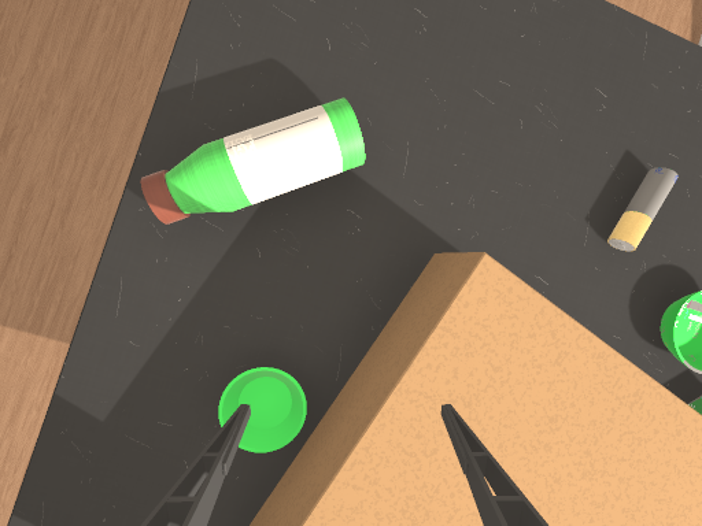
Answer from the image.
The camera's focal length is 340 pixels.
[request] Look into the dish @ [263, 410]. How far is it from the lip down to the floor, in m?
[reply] Roughly 0.011 metres
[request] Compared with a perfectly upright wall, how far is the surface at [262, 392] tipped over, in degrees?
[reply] Roughly 90°
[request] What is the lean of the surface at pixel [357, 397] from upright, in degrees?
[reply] Roughly 0°
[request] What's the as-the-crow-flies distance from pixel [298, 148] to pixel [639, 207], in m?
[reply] Roughly 0.254 metres
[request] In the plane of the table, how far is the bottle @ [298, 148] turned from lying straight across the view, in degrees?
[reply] Roughly 21°
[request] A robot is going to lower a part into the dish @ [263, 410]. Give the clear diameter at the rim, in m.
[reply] Roughly 0.052 metres
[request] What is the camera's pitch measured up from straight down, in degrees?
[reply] Roughly 7°
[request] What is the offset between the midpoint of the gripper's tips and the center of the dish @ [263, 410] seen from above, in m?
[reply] Roughly 0.057 metres
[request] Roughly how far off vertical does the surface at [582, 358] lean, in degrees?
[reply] Roughly 90°
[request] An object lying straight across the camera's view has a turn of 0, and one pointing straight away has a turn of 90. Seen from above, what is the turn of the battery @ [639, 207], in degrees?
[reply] Roughly 57°
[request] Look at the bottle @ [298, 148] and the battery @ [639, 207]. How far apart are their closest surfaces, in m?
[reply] Roughly 0.198 metres
